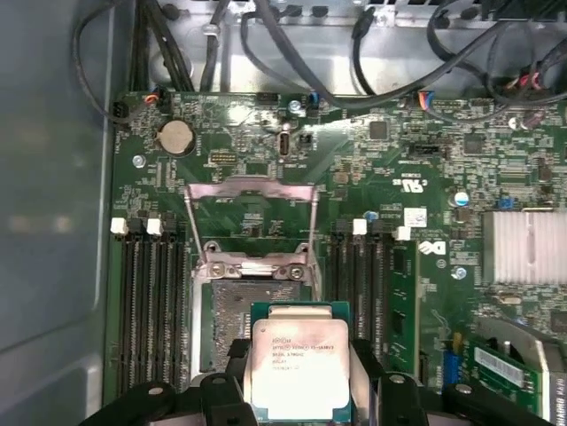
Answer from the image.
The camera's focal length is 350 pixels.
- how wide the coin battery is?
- 0.9 inches
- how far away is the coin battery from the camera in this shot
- 8.2 inches
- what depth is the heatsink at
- 7.9 inches
